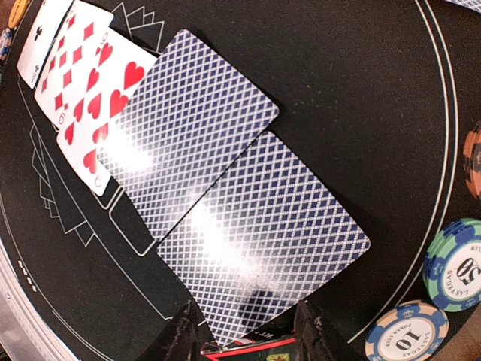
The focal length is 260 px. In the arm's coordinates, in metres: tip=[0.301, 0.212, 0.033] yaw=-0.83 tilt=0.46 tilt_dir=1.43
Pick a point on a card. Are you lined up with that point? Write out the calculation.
Card: at (52, 11)
Going straight down, the gripper lands at: (255, 302)
Error right in the picture: about -0.171 m
Error up in the picture: about 0.194 m
Picture right, in the arm's axes = (cos(yaw), sin(yaw)) = (cos(-0.83), sin(-0.83)) = (0.675, -0.738)
Picture up, in the arm's axes = (-sin(yaw), cos(yaw)) = (0.738, 0.675)
Move = error right * picture right + error up * picture up = -0.171 * (0.675, -0.738) + 0.194 * (0.738, 0.675) = (0.028, 0.257) m
Target = tip + move = (0.301, 0.212) + (0.028, 0.257) = (0.329, 0.469) m
Length of the move = sqrt(0.028^2 + 0.257^2) = 0.259 m
Lined up (within 0.02 m)? 0.259 >= 0.02, so no
